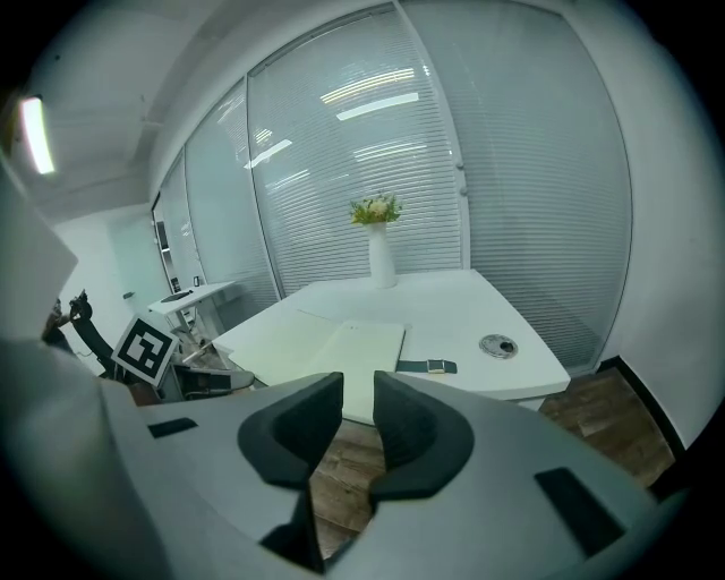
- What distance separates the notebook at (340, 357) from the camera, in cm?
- 27.0 centimeters
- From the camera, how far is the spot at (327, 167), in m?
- 0.692 meters
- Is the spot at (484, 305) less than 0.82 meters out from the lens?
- yes
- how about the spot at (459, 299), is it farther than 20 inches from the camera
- no
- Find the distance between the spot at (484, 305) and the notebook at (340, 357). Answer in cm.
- 35.0 centimeters
